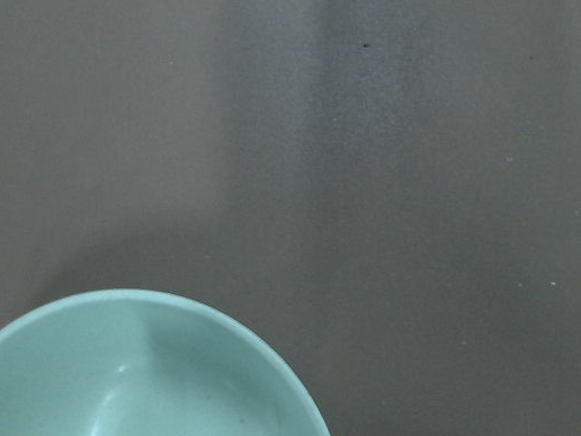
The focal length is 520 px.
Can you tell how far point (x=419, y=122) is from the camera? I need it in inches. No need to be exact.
approx. 9 in

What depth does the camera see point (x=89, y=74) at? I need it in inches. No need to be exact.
approx. 9 in

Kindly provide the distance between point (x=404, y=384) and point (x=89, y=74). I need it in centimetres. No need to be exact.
approx. 19 cm

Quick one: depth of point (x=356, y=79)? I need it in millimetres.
approx. 224 mm

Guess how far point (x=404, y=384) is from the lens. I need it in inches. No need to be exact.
approx. 8 in

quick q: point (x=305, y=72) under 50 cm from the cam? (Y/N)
Y

